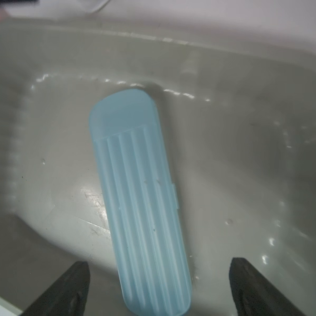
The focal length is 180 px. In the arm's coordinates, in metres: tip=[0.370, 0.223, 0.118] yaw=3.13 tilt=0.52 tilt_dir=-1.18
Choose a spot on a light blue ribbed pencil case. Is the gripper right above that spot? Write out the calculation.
Light blue ribbed pencil case: at (139, 196)
Spot straight below the gripper: (166, 224)
Gap right in the picture ≈ -0.024 m
Gap up in the picture ≈ 0.022 m
Picture right, in the arm's axes = (cos(yaw), sin(yaw)) = (cos(3.13), sin(3.13)) = (-1.000, 0.012)
Picture up, in the arm's axes = (-sin(yaw), cos(yaw)) = (-0.012, -1.000)
Move = gap right × picture right + gap up × picture up = -0.024 × (-1.000, 0.012) + 0.022 × (-0.012, -1.000) = (0.024, -0.022) m
Goal = tip + move = (0.370, 0.223) + (0.024, -0.022) = (0.394, 0.201) m
Distance to move = √(0.024² + (-0.022)²) = 0.033 m
Lined up (within 0.02 m)? 0.033 ≥ 0.02, so no
